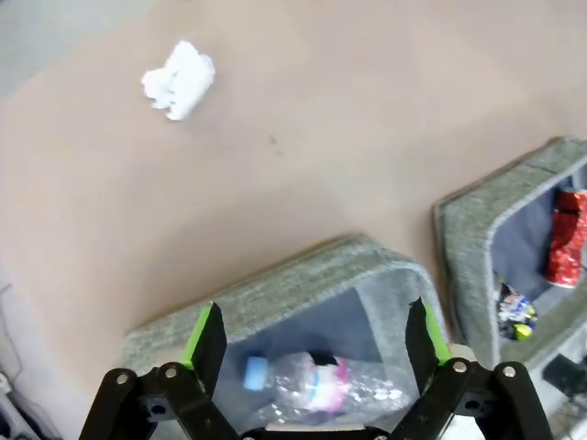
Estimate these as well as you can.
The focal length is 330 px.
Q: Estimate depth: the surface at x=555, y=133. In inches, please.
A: Maybe 13.0 inches.
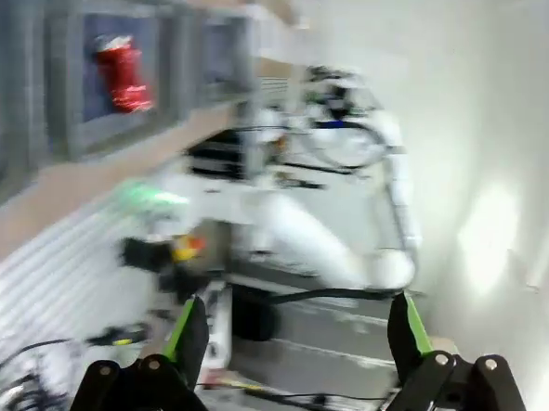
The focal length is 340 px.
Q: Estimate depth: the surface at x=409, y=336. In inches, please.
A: Maybe 4.3 inches.
